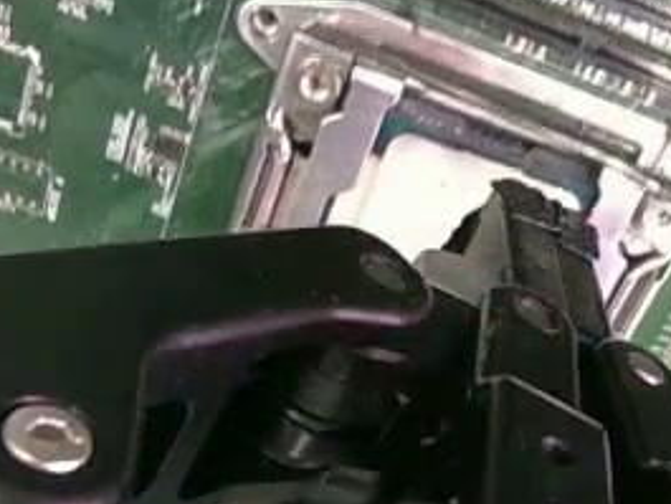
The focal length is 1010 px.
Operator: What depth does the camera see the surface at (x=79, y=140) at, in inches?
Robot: 7.9 inches
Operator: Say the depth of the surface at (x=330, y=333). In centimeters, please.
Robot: 10.0 centimeters
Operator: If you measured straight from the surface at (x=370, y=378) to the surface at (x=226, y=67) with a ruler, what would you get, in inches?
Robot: 3.9 inches
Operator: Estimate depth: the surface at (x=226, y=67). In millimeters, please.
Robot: 191 millimeters
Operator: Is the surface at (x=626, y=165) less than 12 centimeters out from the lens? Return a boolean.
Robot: false
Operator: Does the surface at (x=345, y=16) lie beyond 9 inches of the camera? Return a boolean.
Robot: false
